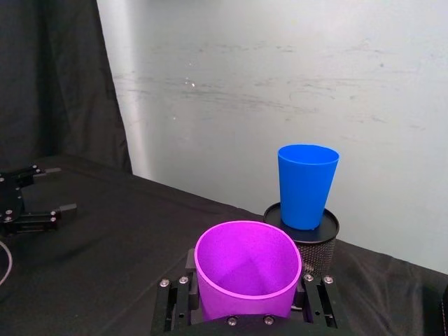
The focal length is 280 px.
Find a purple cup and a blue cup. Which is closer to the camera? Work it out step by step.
Purple cup: at (248, 262), depth ≈ 16.0 cm
Blue cup: at (306, 166), depth ≈ 26.5 cm
Comparison: 16.0 < 26.5
Closer to the camera: purple cup
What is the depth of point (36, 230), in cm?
32.5
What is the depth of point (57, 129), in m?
0.83
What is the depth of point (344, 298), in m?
0.33
